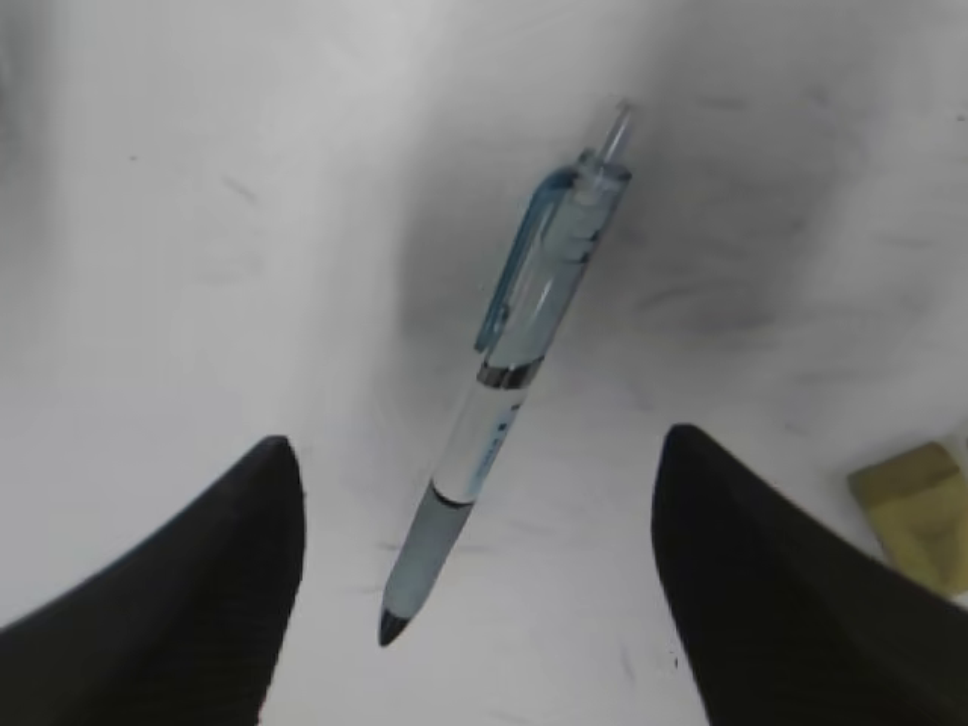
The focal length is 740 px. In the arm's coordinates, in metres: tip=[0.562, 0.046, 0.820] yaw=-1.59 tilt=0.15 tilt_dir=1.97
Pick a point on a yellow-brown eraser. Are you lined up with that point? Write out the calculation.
Yellow-brown eraser: at (912, 495)
Where the gripper would land: (506, 346)
Gap right in the image ≈ 0.091 m
Gap up in the image ≈ -0.027 m
Image right, in the arm's axes = (cos(yaw), sin(yaw)) = (cos(-1.59), sin(-1.59)) = (-0.019, -1.000)
Image up, in the arm's axes = (-sin(yaw), cos(yaw)) = (1.000, -0.019)
Move = gap right × image right + gap up × image up = 0.091 × (-0.019, -1.000) + (-0.027) × (1.000, -0.019) = (-0.029, -0.090) m
Goal = tip + move = (0.562, 0.046) + (-0.029, -0.090) = (0.533, -0.044) m
Distance to move = √((-0.029)² + (-0.090)²) = 0.095 m
Lined up (within 0.02 m)? 0.095 ≥ 0.02, so no
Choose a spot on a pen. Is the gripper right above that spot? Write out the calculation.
Pen: at (569, 212)
Where the gripper would land: (506, 346)
Gap right in the image ≈ 0.012 m
Gap up in the image ≈ 0.031 m
Image right, in the arm's axes = (cos(yaw), sin(yaw)) = (cos(-1.59), sin(-1.59)) = (-0.019, -1.000)
Image up, in the arm's axes = (-sin(yaw), cos(yaw)) = (1.000, -0.019)
Move = gap right × image right + gap up × image up = 0.012 × (-0.019, -1.000) + 0.031 × (1.000, -0.019) = (0.031, -0.013) m
Goal = tip + move = (0.562, 0.046) + (0.031, -0.013) = (0.593, 0.033) m
Distance to move = √(0.031² + (-0.013)²) = 0.034 m
Lined up (within 0.02 m)? 0.034 ≥ 0.02, so no
